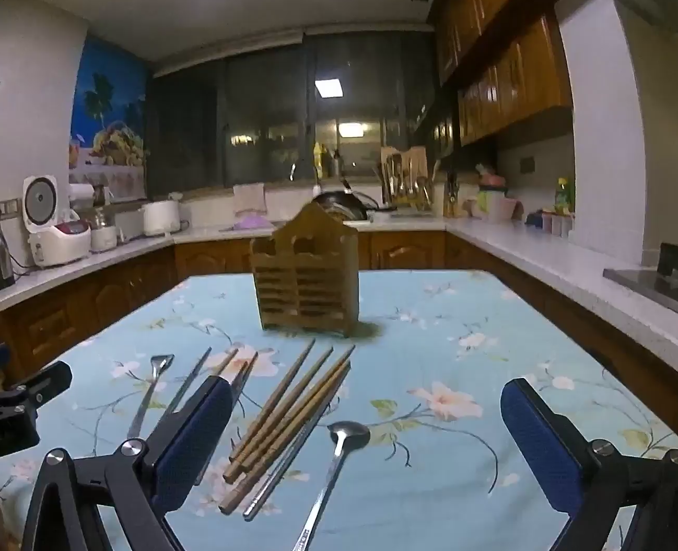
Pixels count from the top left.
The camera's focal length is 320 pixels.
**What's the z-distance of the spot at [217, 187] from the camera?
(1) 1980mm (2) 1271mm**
1

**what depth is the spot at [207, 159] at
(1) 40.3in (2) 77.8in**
2

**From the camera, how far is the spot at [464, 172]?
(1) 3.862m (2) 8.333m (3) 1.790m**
3

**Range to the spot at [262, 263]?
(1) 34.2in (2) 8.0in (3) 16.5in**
3

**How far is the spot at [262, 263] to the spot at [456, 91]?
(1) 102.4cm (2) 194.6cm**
2

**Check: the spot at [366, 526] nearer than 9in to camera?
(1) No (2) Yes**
2

